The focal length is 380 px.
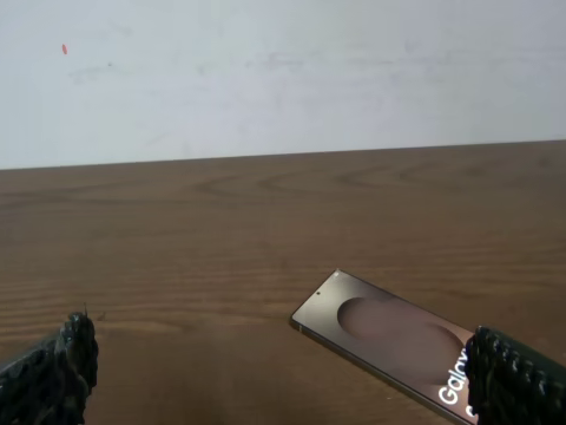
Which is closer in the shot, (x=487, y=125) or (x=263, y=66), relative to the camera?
(x=263, y=66)

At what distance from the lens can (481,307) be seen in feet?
1.09

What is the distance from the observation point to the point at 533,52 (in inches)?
23.41

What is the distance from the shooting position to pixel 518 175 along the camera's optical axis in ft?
1.84

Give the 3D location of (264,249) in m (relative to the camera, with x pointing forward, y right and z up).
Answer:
(0.406, -0.019, -0.039)

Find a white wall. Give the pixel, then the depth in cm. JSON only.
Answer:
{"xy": [287, 71], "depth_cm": 55.8}

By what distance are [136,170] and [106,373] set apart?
357 millimetres

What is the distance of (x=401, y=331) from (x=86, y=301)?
0.885 ft

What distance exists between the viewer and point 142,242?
1.366 feet

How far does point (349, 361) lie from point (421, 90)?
471 mm

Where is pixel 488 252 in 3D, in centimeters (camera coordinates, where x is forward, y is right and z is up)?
(40.2, 21.9, -4.2)

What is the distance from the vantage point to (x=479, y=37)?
57.1cm

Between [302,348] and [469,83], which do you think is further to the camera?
[469,83]

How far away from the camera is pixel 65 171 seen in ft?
1.87

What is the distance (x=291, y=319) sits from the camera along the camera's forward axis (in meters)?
0.31

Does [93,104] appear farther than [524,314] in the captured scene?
Yes

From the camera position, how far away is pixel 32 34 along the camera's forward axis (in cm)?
49.1

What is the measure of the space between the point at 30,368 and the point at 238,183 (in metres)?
0.47
